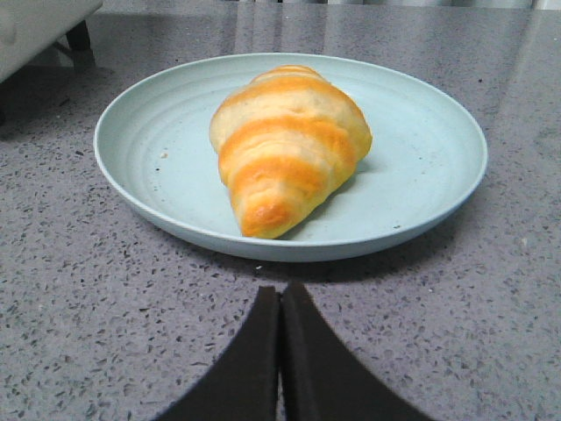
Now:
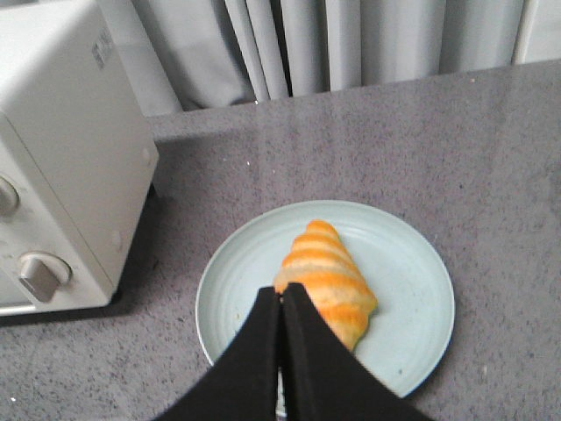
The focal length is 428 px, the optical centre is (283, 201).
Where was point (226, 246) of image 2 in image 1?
[166, 76]
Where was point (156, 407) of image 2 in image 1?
[3, 238]
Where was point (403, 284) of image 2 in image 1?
[406, 148]
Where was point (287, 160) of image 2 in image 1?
[267, 43]
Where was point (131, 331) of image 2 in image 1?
[2, 156]
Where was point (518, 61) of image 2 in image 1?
[538, 7]
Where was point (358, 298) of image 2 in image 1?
[347, 118]
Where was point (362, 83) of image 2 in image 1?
[364, 3]
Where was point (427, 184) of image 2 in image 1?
[438, 75]
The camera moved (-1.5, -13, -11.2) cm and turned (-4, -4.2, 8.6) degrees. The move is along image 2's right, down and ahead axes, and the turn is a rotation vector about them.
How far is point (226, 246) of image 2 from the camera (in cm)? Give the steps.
In image 1: (166, 76)
Lens distortion: small
Corrected for the turn = (166, 76) rotated by (4, 4.2, -8.6) degrees = (177, 62)
Disparity in y = 62 − 246 = -184 px
Pixels from centre = 62 − 201 = -139 px
Depth = (focal length × move down − pixels from centre × move ahead) / disparity = (428 × (-13) − (-139) × (-11.2)) / (-184) = (-5564 − 1556.8) / (-184) = -7120.8 / (-184) = 38.7 cm
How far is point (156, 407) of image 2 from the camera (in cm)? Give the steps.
In image 1: (3, 238)
Lens distortion: small
Corrected for the turn = (3, 238) rotated by (4, 4.2, -8.6) degrees = (53, 244)
Disparity in y = 244 − 407 = -163 px
Pixels from centre = 244 − 201 = 43 px
Depth = (focal length × move down − pixels from centre × move ahead) / disparity = (428 × (-13) − 43 × (-11.2)) / (-163) = (-5564 − (-481.6)) / (-163) = -5082.4 / (-163) = 31.2 cm
